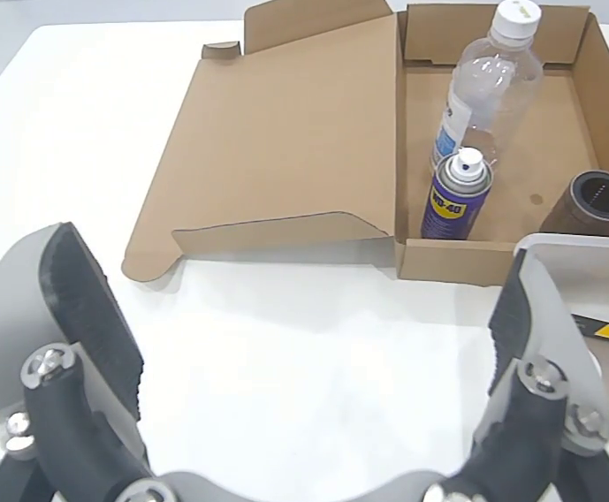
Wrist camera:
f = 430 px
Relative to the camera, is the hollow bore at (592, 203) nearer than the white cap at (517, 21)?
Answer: No.
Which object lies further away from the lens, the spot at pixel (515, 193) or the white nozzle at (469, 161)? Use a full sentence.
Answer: Ranking the spot at pixel (515, 193) and the white nozzle at (469, 161) by depth, the farther comes out as the spot at pixel (515, 193).
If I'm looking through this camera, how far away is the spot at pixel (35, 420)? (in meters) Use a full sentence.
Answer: The estimated depth of the spot at pixel (35, 420) from the camera is 0.075 metres.
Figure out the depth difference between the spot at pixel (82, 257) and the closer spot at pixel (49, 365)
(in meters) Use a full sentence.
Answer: From the viewpoint, the spot at pixel (82, 257) is farther than the spot at pixel (49, 365) by approximately 0.026 metres.
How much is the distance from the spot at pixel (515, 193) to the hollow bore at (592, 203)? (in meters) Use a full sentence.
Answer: The real-world distance between the spot at pixel (515, 193) and the hollow bore at (592, 203) is approximately 0.077 metres.
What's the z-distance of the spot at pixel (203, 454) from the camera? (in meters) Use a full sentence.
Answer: The spot at pixel (203, 454) lies at roughly 0.337 metres from the camera.
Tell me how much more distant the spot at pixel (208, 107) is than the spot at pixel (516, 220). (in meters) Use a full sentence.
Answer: The additional distance from the camera to the spot at pixel (208, 107), beyond the spot at pixel (516, 220), is 0.103 metres.
